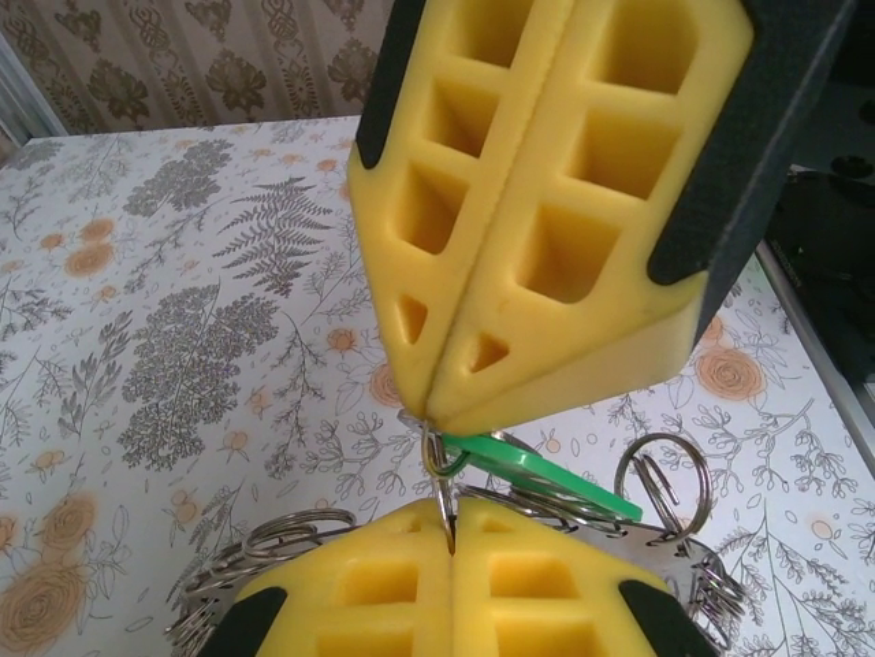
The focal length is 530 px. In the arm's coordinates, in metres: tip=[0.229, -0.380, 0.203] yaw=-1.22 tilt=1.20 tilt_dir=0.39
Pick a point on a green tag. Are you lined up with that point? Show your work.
Green tag: pixel (539, 472)
Where the gripper would land if lowered vertically: (452, 524)
Error right in the image: about 0.016 m
Error up in the image: about 0.005 m
Image right, in the arm's axes = (cos(yaw), sin(yaw)) = (cos(-1.22), sin(-1.22)) = (0.344, -0.939)
Image up, in the arm's axes = (-sin(yaw), cos(yaw)) = (0.939, 0.344)
Move = error right * image right + error up * image up = 0.016 * (0.344, -0.939) + 0.005 * (0.939, 0.344) = (0.010, -0.013) m
Target = tip + move = (0.229, -0.380) + (0.010, -0.013) = (0.239, -0.393) m
Distance to move = sqrt(0.010^2 + (-0.013)^2) = 0.016 m
Lined up (within 0.02 m)? 0.016 < 0.02, so yes
